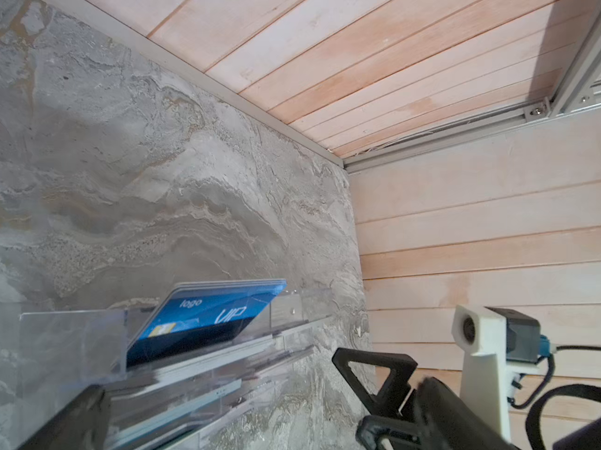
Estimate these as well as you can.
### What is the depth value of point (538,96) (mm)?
620 mm

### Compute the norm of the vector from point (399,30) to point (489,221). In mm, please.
448 mm

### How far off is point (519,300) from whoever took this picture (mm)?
660 mm

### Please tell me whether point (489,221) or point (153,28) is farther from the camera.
point (489,221)

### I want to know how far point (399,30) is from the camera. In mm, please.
375 mm

